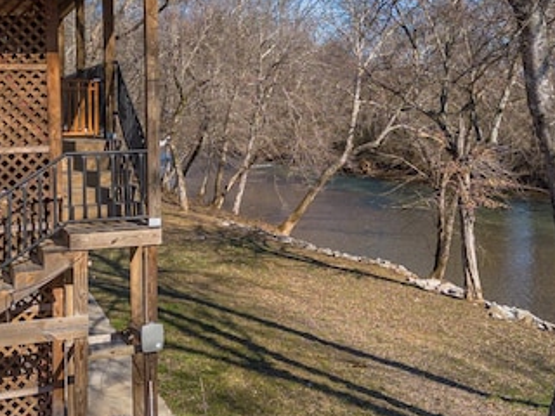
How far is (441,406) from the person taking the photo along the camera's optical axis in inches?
340

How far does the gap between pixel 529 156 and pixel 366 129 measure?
4788mm

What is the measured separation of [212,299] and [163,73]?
12.9 m

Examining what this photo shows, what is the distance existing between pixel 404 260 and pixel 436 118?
5949 millimetres

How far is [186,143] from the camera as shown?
1031 inches

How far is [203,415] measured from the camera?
317 inches

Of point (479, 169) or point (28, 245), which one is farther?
point (479, 169)

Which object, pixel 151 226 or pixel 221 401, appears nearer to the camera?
pixel 151 226

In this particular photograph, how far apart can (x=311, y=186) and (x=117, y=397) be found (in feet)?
44.6

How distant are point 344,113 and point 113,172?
14.9m

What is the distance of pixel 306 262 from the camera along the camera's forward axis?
16.5 m

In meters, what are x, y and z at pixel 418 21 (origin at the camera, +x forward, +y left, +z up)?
(15.06, -3.02, 3.99)

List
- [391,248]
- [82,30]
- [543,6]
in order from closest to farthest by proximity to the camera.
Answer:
[543,6] → [82,30] → [391,248]

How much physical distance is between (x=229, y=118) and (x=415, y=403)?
15.3m

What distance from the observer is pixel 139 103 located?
25.0 metres

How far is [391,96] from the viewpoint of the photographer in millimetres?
17714

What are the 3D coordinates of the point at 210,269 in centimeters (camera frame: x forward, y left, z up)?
(1490, 133, -121)

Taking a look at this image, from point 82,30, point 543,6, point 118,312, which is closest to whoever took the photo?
point 543,6

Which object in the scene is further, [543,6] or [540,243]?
[540,243]

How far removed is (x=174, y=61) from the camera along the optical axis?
22.0m

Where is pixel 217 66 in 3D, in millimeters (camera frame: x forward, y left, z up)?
(22683, 1886, 4475)

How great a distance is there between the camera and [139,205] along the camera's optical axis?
20.9ft

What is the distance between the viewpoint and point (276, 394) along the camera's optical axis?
28.6 feet
